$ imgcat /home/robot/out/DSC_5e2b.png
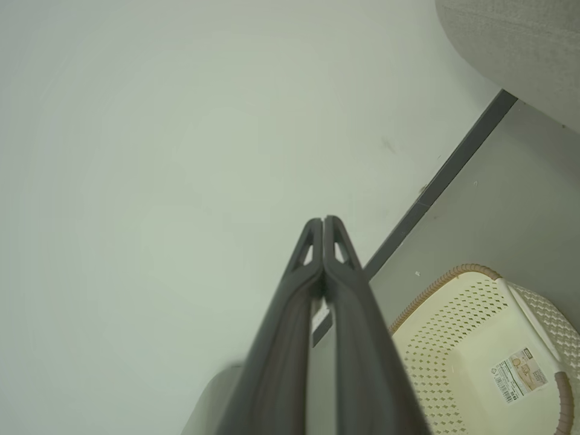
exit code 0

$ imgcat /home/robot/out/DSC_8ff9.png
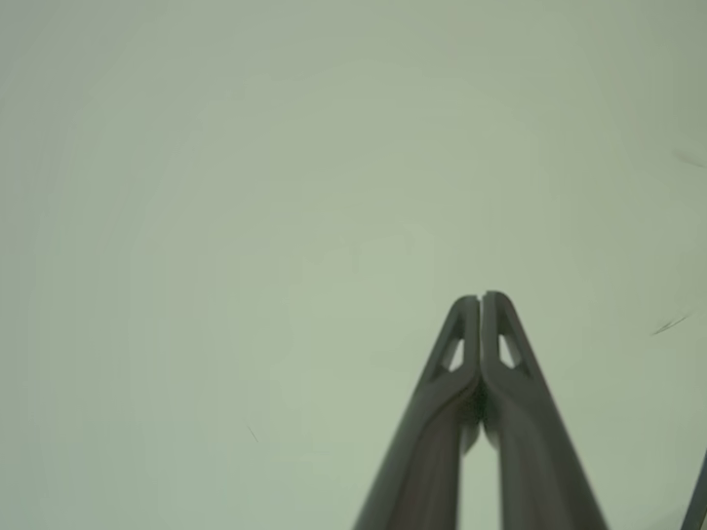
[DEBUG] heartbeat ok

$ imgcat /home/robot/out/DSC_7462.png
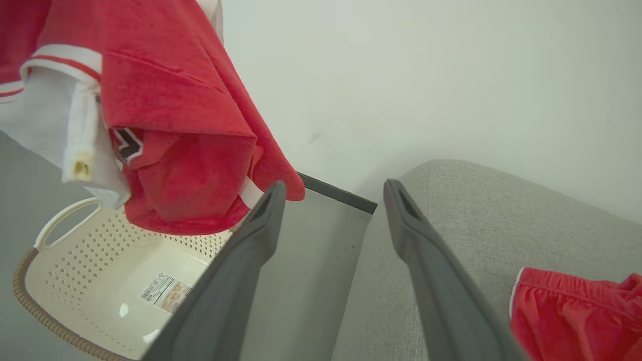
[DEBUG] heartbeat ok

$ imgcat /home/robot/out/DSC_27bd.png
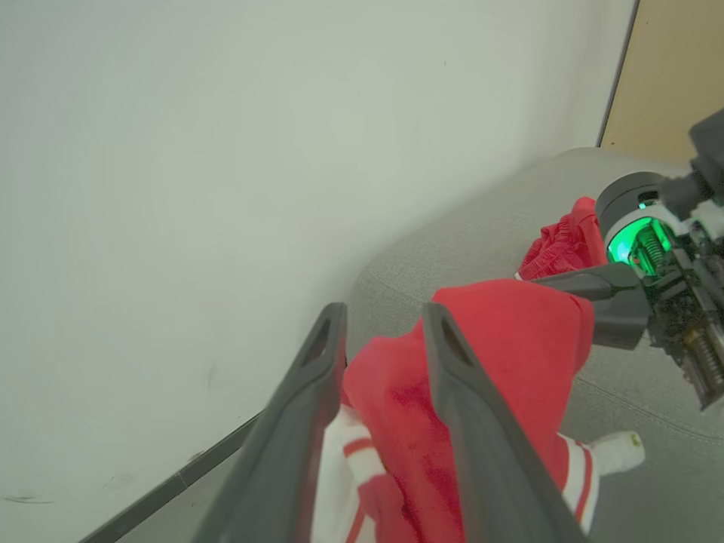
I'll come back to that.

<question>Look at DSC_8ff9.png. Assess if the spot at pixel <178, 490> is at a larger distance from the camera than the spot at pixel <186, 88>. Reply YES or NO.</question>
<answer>YES.</answer>
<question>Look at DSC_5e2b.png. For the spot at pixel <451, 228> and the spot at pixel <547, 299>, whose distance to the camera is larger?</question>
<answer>The spot at pixel <451, 228> is more distant.</answer>
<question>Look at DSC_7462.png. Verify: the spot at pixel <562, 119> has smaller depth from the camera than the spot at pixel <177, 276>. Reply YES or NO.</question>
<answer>YES.</answer>
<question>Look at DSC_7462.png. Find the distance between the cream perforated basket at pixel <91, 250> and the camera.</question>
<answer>Roughly 17.0 in from the viewpoint.</answer>
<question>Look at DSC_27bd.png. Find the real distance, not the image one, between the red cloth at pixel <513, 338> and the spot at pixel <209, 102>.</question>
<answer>Estimated: 16.8 in.</answer>
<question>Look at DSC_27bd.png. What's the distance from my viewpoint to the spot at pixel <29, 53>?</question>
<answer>It's roughly 11.8 in from the lens.</answer>
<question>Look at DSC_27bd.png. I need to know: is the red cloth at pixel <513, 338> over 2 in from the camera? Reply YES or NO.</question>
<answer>YES.</answer>
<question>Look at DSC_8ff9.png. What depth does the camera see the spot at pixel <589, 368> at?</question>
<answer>It's roughly 26.4 in from the lens.</answer>
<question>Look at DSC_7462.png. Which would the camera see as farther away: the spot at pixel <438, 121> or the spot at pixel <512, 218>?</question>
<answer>The spot at pixel <438, 121> is farther.</answer>
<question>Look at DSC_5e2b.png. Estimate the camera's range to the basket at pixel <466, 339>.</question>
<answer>19.9 in, roughly.</answer>
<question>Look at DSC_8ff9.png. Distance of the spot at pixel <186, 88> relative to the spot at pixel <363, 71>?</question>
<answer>My estimate is 6.5 in.</answer>
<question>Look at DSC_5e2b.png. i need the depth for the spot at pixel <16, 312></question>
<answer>I'd estimate 34.2 in.</answer>
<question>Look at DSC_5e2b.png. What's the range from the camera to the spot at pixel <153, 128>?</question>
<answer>Roughly 21.1 in.</answer>
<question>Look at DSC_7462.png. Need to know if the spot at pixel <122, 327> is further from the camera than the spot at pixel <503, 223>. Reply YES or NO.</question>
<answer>YES.</answer>
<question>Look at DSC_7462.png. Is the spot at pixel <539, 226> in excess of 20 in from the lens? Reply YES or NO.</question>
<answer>NO.</answer>
